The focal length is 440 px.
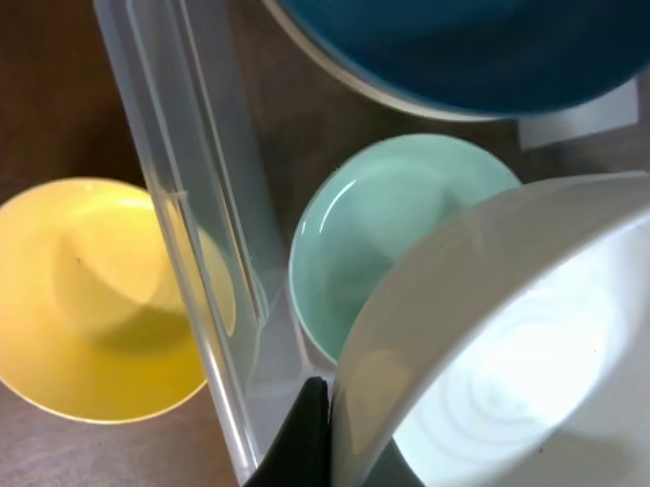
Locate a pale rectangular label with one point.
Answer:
(581, 121)

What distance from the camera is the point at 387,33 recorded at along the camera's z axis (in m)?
0.190

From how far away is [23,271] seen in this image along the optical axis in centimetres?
22.5

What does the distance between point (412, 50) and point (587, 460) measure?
16.4 cm

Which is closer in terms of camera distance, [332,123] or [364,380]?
[364,380]

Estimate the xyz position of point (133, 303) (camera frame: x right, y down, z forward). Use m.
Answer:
(-0.108, 0.034, 0.250)

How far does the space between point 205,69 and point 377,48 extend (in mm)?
95

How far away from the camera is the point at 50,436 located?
26.6cm

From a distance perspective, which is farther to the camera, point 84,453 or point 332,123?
point 84,453

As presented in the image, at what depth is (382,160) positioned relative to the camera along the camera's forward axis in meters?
0.227

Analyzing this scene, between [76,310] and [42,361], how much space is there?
0.031m

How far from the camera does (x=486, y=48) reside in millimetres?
195

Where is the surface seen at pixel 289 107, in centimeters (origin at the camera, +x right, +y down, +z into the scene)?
(-1.9, -7.2, 23.4)

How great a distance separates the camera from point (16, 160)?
0.760 feet

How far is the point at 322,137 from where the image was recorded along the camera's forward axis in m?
0.239

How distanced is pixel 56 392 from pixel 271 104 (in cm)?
18.3

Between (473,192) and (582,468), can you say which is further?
(473,192)

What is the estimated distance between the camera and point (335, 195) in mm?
230
